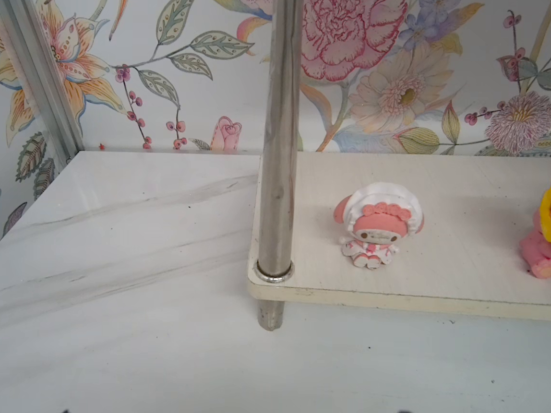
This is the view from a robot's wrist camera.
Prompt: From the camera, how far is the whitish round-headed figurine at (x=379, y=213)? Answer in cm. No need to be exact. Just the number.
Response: 22

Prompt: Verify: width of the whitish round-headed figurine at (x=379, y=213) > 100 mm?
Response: no

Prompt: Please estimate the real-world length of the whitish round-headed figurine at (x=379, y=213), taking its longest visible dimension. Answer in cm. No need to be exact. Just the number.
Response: 6

